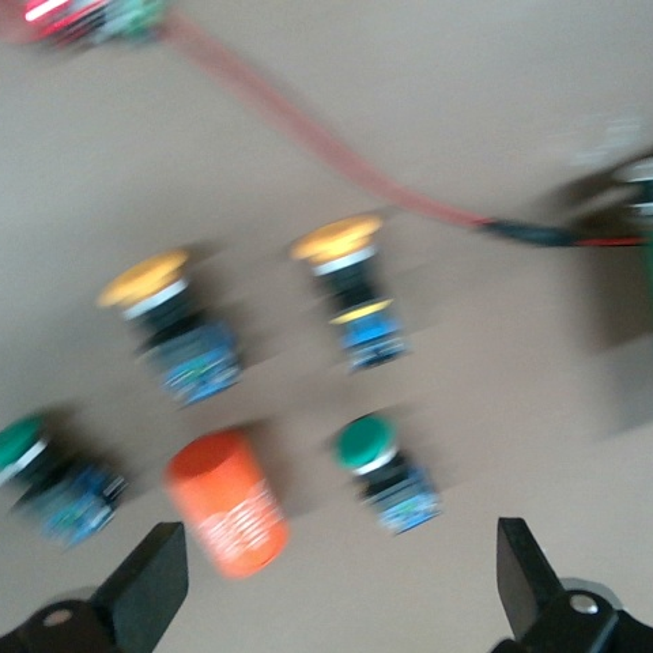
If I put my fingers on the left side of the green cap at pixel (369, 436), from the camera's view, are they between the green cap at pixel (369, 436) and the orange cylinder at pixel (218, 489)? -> Yes
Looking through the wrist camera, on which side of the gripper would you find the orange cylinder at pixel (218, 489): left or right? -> Left
